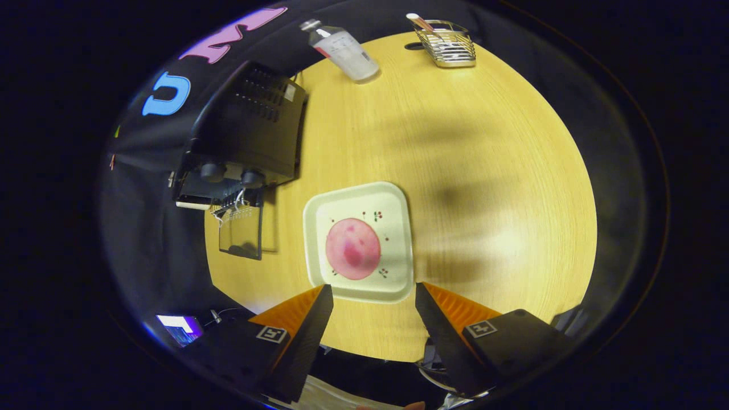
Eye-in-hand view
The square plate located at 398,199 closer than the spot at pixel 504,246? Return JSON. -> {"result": false}
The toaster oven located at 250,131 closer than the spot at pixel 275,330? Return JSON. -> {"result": false}
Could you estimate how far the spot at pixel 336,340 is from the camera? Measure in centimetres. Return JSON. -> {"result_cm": 24.1}
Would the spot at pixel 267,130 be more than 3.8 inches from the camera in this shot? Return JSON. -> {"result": true}
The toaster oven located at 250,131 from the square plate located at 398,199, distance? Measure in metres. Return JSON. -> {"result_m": 0.225}
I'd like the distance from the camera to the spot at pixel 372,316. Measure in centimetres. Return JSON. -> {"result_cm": 21.6}
